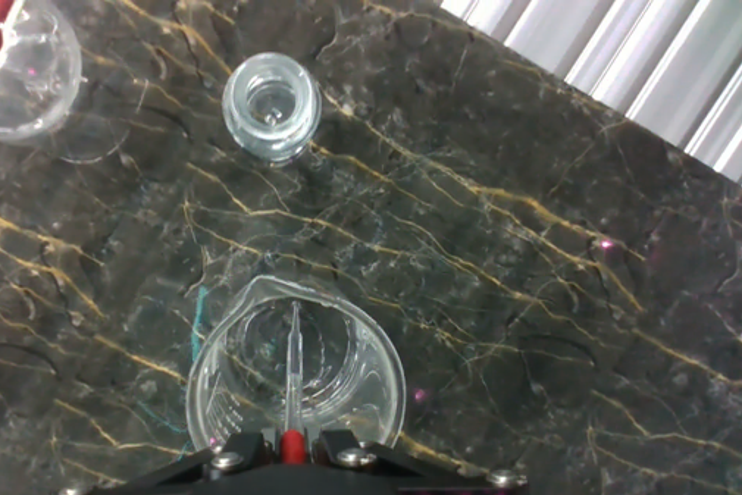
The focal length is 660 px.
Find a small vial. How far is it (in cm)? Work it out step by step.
Pixel: (274, 129)
Opposite edges: (249, 150), (294, 61)
Apparent size = √((294 - 249)² + (150 - 61)²) = 100 px
Real size ≈ 4.4 cm
Depth = focal length · real size / apparent size = 660 · 4.4 / 100 = 29.0 cm
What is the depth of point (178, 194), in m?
0.358
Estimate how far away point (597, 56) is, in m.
0.363
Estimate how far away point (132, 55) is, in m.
0.351
